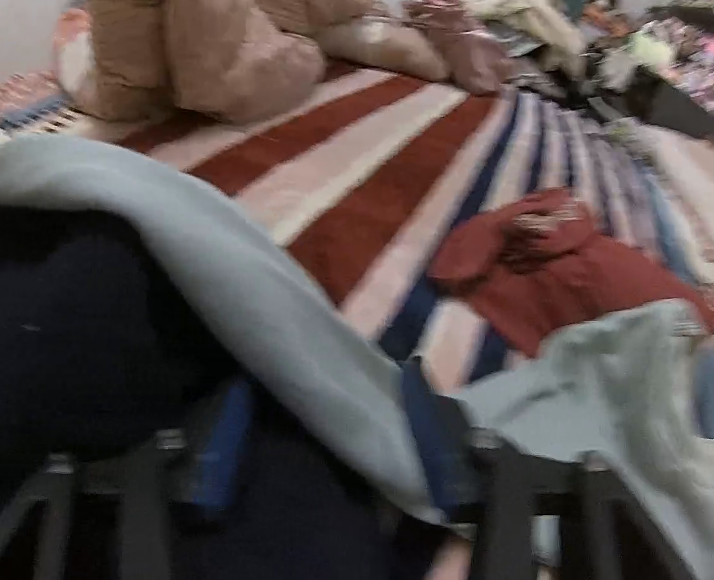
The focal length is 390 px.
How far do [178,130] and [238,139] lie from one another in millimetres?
84

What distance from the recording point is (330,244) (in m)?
0.338

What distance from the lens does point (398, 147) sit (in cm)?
50.8

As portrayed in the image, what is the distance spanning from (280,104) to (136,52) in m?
0.225

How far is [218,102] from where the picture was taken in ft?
1.350

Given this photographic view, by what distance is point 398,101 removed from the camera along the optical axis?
25.80 inches

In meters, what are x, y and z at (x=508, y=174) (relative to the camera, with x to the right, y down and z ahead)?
(0.231, -0.169, 0.534)

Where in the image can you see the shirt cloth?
[265,294]

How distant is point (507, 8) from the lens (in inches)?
46.33

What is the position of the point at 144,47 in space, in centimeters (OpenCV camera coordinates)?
(-23.5, -27.0, 32.1)

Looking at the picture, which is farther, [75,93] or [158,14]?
[75,93]

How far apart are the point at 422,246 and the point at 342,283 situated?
3.91 inches

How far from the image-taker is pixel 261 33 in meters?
0.424

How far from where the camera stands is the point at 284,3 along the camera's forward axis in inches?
18.89

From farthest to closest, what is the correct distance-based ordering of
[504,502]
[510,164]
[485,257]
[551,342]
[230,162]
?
[510,164], [230,162], [485,257], [551,342], [504,502]

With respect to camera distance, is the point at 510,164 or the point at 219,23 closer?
the point at 219,23

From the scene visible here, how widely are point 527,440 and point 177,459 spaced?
235 millimetres

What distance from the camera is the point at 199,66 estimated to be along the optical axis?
36.4 centimetres
